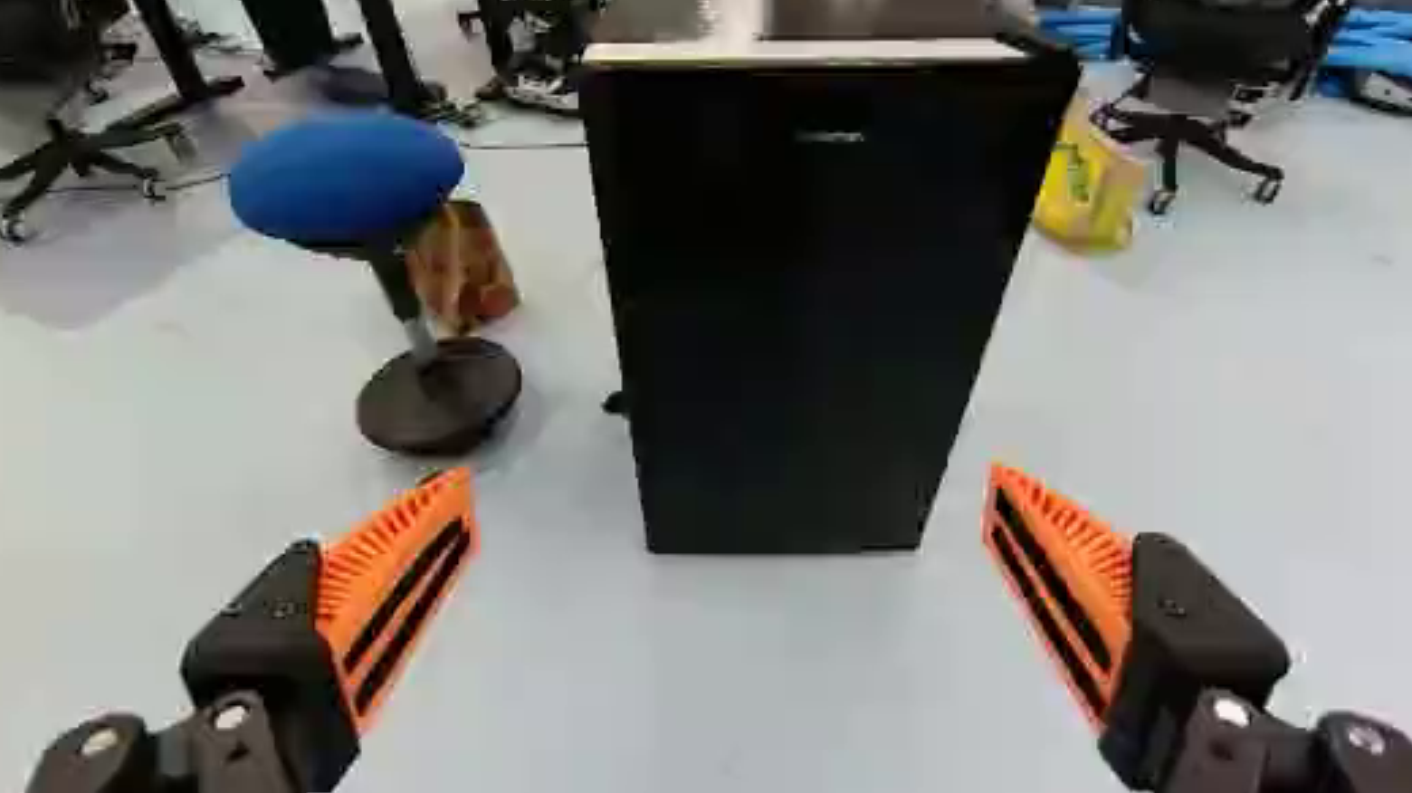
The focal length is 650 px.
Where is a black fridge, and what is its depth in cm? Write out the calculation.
Location: (818, 248)
Edge pixels: (604, 251), (1019, 251)
Span in the image = 1019 - 604 = 415 px
Physical span: about 44.9 cm
Depth = focal length * physical span / span in the image = 650 * 44.9 / 415 = 70.3 cm
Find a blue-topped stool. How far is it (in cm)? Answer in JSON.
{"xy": [346, 175], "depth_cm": 88.0}
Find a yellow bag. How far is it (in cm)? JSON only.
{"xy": [1087, 186], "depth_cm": 168.6}
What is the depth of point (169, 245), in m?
1.830
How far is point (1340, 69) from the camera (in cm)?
253.4
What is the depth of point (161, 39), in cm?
244.5
